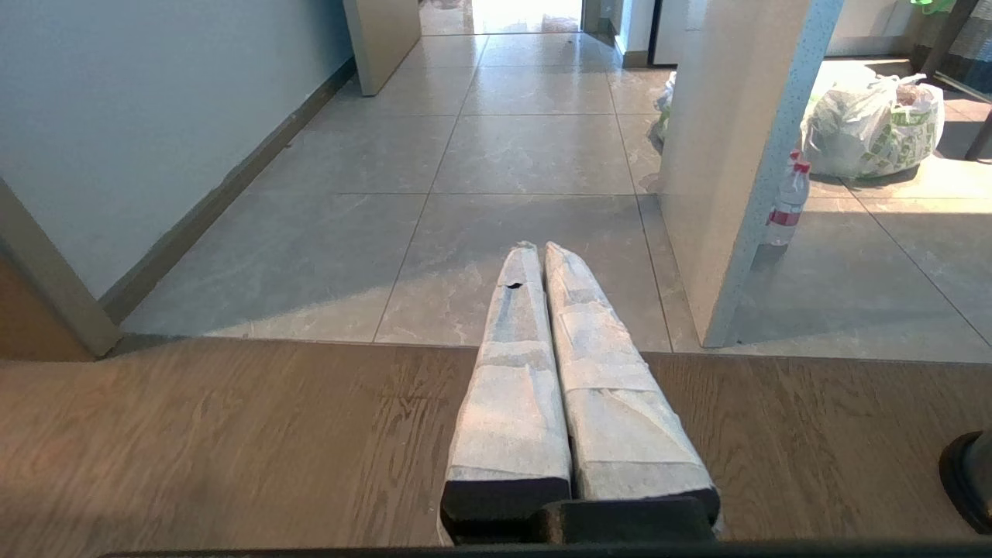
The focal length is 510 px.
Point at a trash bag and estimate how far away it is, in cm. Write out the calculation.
Pixel: (873, 126)
Opposite edges: (870, 80), (876, 176)
Apparent size = sqrt((876 - 870)^2 + (176 - 80)^2) = 96 px
True size ≈ 26.6 cm
Distance = focal length * true size / apparent size = 510 * 26.6 / 96 = 141.3 cm
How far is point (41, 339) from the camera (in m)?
1.011
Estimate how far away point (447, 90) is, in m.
2.213
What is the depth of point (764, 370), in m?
0.958
